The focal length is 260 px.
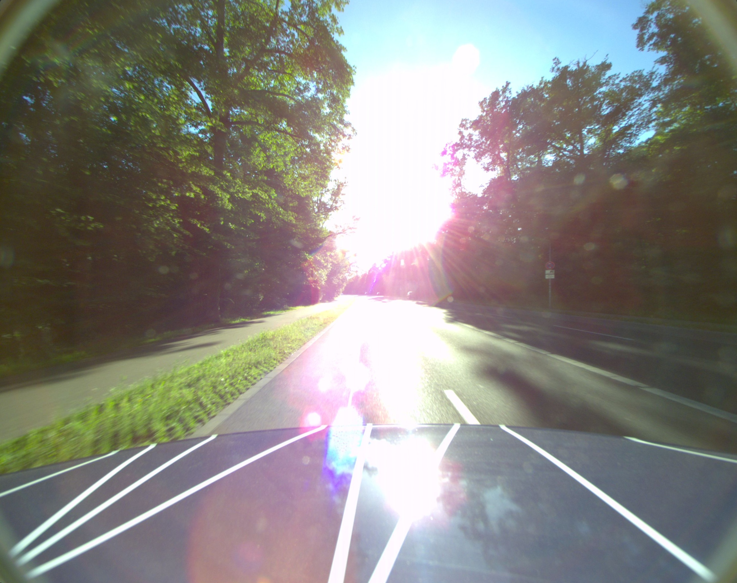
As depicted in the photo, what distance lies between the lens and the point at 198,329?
38.5 feet

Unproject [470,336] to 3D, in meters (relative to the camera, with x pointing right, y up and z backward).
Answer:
(3.58, -1.49, -9.22)

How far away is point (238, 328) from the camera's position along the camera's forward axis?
12.3 metres

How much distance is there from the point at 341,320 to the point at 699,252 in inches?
717

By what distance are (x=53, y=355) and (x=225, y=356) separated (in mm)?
4209

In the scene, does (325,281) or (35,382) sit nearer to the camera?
(35,382)

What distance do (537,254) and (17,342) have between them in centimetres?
4205

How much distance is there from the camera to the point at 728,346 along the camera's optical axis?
652 cm

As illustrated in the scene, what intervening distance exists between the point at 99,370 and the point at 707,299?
2302 cm

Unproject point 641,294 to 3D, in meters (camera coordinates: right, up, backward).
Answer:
(16.60, 0.00, -15.81)

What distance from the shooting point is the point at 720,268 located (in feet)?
39.6

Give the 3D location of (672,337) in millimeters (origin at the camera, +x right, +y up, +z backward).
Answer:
(9004, -1282, -7713)

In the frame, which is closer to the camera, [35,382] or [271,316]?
[35,382]

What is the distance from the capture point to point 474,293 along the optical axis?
131 ft

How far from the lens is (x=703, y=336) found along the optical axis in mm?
7676

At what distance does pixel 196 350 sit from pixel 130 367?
6.04 ft

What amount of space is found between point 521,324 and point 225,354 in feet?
38.3

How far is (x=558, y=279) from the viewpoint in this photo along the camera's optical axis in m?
23.7

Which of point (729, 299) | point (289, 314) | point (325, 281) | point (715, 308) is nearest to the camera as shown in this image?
point (729, 299)

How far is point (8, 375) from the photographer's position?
5.26 m

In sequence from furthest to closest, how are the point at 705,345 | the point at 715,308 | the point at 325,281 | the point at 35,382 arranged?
the point at 325,281 > the point at 715,308 > the point at 705,345 > the point at 35,382

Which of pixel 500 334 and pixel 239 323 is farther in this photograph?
pixel 239 323

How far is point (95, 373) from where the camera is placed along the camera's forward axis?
5.68m
